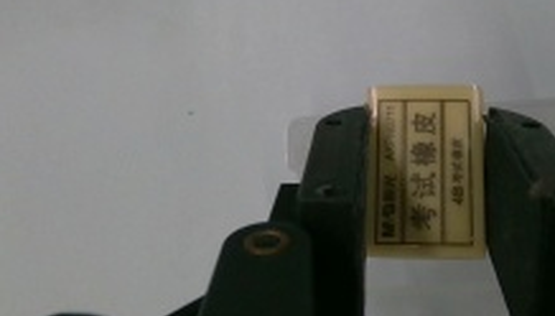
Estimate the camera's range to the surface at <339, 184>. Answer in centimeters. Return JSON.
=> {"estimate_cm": 7.4}
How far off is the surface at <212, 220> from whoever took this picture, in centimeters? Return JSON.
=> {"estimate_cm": 16.0}
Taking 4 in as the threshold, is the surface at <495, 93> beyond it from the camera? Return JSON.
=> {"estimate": true}
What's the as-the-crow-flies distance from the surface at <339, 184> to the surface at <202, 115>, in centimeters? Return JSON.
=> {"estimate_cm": 10.0}
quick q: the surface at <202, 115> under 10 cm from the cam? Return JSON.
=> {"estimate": false}
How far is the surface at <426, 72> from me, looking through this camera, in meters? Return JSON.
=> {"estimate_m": 0.155}
